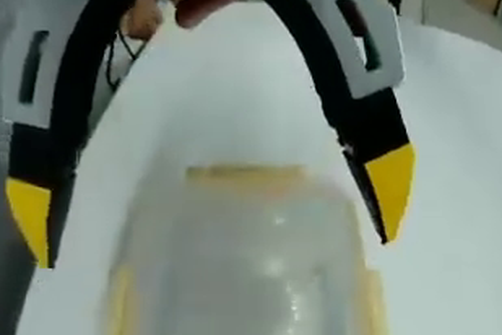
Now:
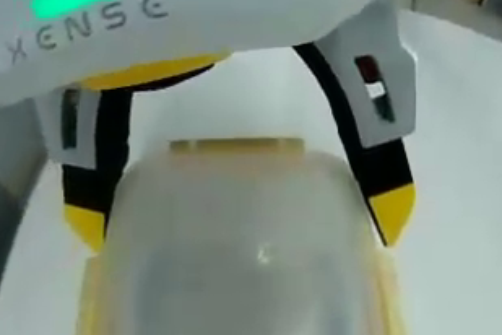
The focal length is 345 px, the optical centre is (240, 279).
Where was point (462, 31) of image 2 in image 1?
[468, 43]
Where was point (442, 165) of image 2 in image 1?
[439, 166]
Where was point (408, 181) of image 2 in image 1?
moved
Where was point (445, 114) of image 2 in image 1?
[445, 121]
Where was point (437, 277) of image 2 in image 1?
[429, 262]
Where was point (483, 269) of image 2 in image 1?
[473, 257]
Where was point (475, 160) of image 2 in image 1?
[470, 162]
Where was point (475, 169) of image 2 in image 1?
[470, 170]
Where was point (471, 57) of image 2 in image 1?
[475, 68]
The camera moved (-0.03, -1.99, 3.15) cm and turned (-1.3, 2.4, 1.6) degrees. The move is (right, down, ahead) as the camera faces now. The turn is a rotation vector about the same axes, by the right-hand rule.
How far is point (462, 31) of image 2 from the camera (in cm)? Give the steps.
Match in image 1: (468, 43)
Lens distortion: too large to triangulate
Depth by eye ≈ 39.1 cm
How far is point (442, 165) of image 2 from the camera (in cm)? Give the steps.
Match in image 1: (439, 166)
Lens distortion: too large to triangulate
Depth by eye ≈ 24.1 cm
